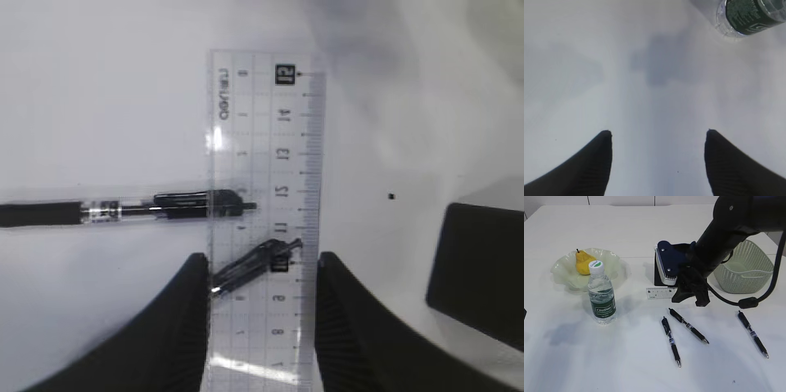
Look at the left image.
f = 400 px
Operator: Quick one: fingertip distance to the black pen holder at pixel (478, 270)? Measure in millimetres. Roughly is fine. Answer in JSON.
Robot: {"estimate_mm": 181}
